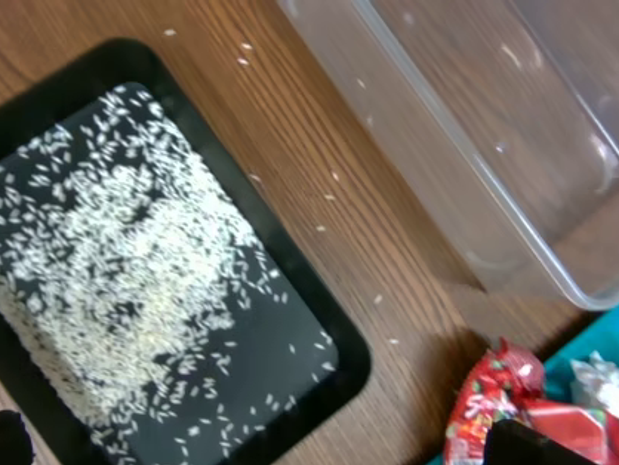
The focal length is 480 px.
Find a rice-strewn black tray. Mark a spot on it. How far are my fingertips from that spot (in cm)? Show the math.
Where the fingertips would meet: at (252, 438), depth ≈ 9.5 cm
Rice-strewn black tray: at (296, 375), depth ≈ 32.9 cm
Ahead = object depth − fingertip depth = 32.9 − 9.5 = 23.4 cm
Right of the fingertips ≈ 2.8 cm
Down from the fingertips ≈ 4.0 cm
Distance = √(ahead² + right² + down²) = √(23.4² + 2.8² + 4.0²) = 23.9 cm
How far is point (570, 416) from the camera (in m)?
0.307
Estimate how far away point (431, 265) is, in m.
0.352
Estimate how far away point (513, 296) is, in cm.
35.7
